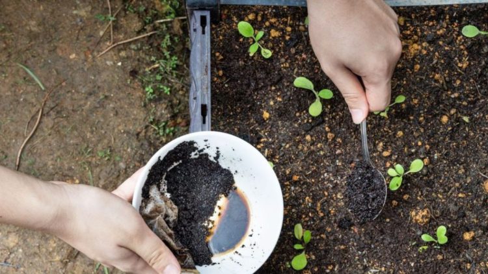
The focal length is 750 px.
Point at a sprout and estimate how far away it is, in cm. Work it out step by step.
Position in the image: (300, 246)
Endpoints: (298, 269), (301, 224)
Apparent span = √((301 − 298)² + (269 − 224)²) = 45 px
Actual span ≈ 4.4 cm
Depth = focal length × actual span / apparent span = 750 × 4.4 / 45 = 73.3 cm
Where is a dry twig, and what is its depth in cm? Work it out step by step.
Position in the image: (35, 124)
Endpoints: (15, 169), (63, 80)
Apparent span = √((63 − 15)² + (169 − 80)²) = 101 px
Actual span ≈ 11.3 cm
Depth = focal length × actual span / apparent span = 750 × 11.3 / 101 = 83.9 cm
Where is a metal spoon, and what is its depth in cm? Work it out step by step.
Position in the image: (368, 159)
Endpoints: (362, 121), (382, 208)
Apparent span = √((382 − 362)² + (208 − 121)²) = 89 px
Actual span ≈ 8.8 cm
Depth = focal length × actual span / apparent span = 750 × 8.8 / 89 = 74.2 cm
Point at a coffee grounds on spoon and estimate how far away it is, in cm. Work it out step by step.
Position in the image: (365, 192)
Endpoints: (364, 161), (364, 222)
Apparent span = 222 − 161 = 61 px
Actual span ≈ 5.9 cm
Depth = focal length × actual span / apparent span = 750 × 5.9 / 61 = 72.5 cm
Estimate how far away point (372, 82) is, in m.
0.686
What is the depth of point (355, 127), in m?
0.749
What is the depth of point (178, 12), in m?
0.882
